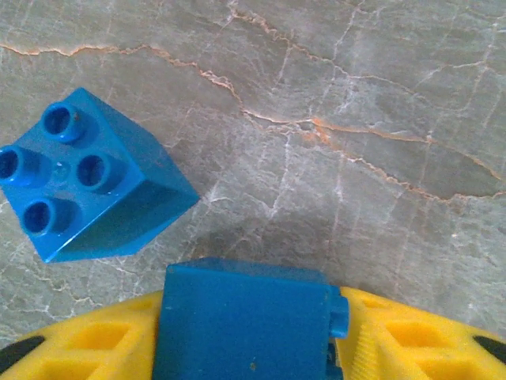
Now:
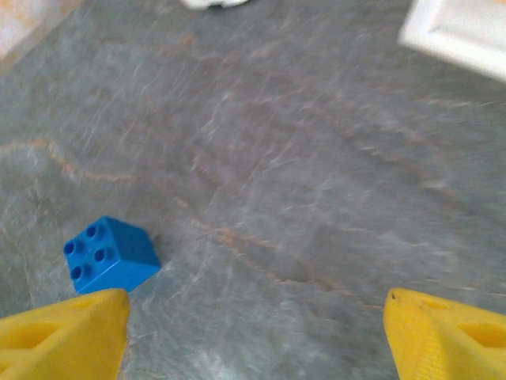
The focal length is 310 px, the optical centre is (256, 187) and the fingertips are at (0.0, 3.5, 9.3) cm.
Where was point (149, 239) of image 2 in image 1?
[166, 150]
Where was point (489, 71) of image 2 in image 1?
out of view
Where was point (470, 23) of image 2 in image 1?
out of view
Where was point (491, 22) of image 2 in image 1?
out of view
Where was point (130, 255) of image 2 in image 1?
[153, 172]
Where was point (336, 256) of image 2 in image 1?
out of view
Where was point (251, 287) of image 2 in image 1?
[385, 214]
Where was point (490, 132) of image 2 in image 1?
out of view
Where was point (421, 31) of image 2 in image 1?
out of view
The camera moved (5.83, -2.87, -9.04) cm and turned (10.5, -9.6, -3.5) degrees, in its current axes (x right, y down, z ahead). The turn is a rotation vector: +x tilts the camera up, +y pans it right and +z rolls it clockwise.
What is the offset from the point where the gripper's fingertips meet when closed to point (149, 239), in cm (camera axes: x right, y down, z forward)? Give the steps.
Same point in image 1: (166, 150)
Lens distortion: small
Corrected for the turn = (166, 150) rotated by (-10.5, 9.6, 3.5) degrees = (221, 204)
Disparity in x = 221 − 149 = 72 px
Pixels from centre = 221 − 256 = -35 px
Depth = (focal length × move right − pixels from centre × move ahead) / disparity = (310 × 5.83 − (-35) × (-9.04)) / 72 = (1807.3 − 316.4) / 72 = 1490.9 / 72 = 20.7 cm
Right of the camera = (x − centre x) × depth / focal length = (149 − 256) × 20.7 / 310 = -7.1 cm
Down from the camera = (y − centre y) × depth / focal length = (239 − 187) × 20.7 / 310 = 3.5 cm
Offset = (right, down, depth) − fingertips = (-7.1, 3.5, 20.7) − (0.0, 3.5, 9.3) = (-7.1, 0.0, 11.4) cm
Between the fingers? no
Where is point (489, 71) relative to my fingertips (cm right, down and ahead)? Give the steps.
Same point in image 1: out of view, so can't triangulate
Depth ≈ 15.2 cm
Right of the camera ≈ 11.6 cm
Down from the camera ≈ -5.7 cm
Offset = (right, down, depth) − fingertips = (11.6, -5.7, 15.2) − (0.0, 3.5, 9.3) = (11.6, -9.2, 5.9) cm
Between the fingers? no
